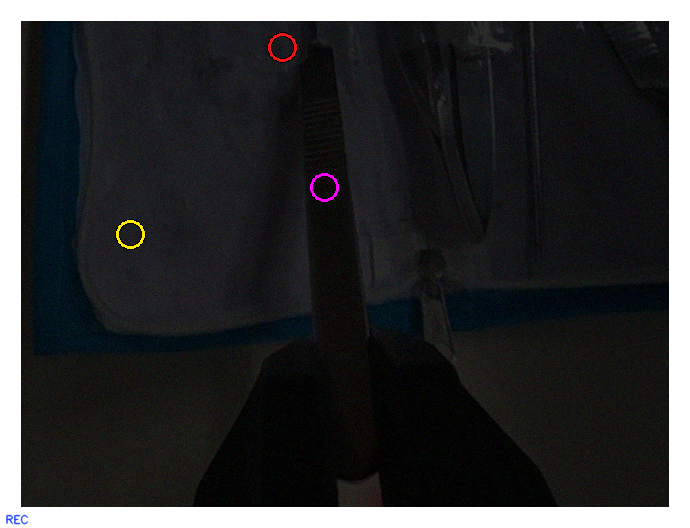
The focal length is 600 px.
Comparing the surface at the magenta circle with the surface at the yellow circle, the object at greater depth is the surface at the yellow circle.
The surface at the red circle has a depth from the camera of 0.152 m.
